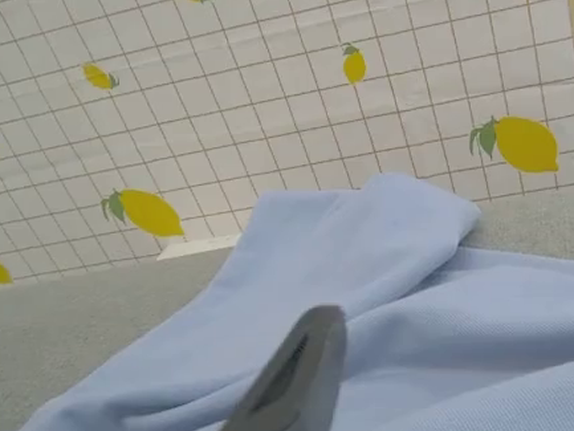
[request] Which of the two, the spot at (21, 142) or the lemon-patterned tiled panel at (196, 57), is further from the camera?
[reply] spot at (21, 142)
[request] Less than 18 in between the lens and the spot at (219, 232)? Yes or no?
[reply] No.
[request] I'd like the distance from the camera to the spot at (402, 155). Give it in inches. Just the number.
[reply] 36.0
[request] I'd like the distance from the camera to the spot at (404, 318). Give it in inches. Just the number.
[reply] 9.8
[request] Give the depth of the spot at (233, 126) relative to the camera. Give it in inches. Just the number.
[reply] 38.8
[request] Does the gap between the lens and the spot at (545, 362) exceed 7 in? Yes or no?
[reply] Yes.
